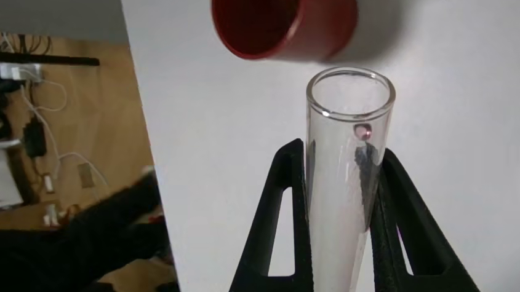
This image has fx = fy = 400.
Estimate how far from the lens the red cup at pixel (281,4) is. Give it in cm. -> around 32.6 centimeters
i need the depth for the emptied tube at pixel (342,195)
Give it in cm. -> around 10.6 centimeters
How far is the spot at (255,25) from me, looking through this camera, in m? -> around 0.321 meters
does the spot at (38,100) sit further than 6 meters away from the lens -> nope
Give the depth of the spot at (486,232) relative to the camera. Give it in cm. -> around 27.6 centimeters
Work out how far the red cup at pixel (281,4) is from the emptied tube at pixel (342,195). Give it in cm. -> around 25.4 centimeters
